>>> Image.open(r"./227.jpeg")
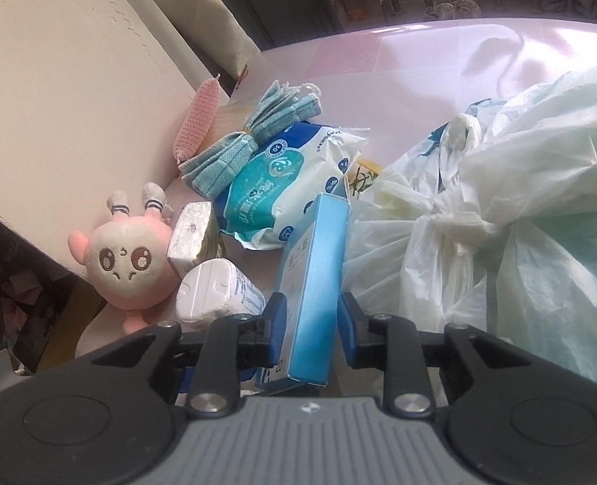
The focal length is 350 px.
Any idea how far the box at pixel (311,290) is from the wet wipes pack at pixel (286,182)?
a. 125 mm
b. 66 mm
a. 125 mm
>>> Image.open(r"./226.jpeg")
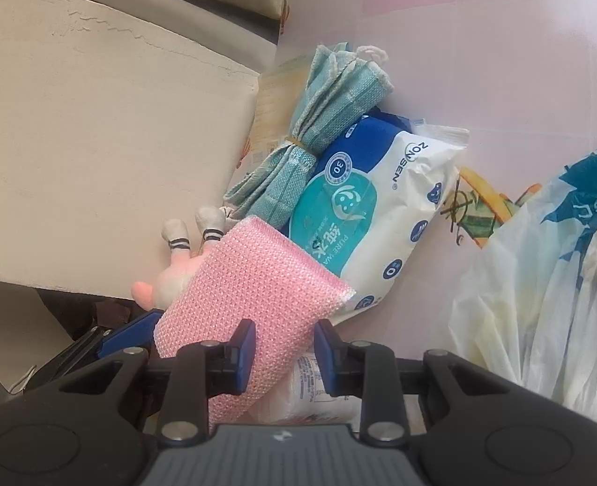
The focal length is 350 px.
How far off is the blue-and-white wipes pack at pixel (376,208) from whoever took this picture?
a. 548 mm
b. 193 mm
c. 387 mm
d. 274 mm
b. 193 mm
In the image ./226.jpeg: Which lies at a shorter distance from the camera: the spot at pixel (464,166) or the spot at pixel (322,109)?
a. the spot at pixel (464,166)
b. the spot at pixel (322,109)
a. the spot at pixel (464,166)
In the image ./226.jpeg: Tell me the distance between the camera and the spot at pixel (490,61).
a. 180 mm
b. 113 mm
a. 180 mm
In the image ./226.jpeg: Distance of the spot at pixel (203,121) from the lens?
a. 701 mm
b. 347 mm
b. 347 mm
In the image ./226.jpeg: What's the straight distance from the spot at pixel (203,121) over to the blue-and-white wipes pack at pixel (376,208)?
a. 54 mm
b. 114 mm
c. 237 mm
c. 237 mm
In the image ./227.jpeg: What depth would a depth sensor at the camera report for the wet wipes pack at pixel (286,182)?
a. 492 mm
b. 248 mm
b. 248 mm
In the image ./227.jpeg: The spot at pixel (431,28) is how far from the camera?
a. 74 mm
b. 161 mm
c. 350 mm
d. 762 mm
c. 350 mm
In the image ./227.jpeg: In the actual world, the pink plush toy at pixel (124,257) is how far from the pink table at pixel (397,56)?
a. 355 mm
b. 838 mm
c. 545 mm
a. 355 mm
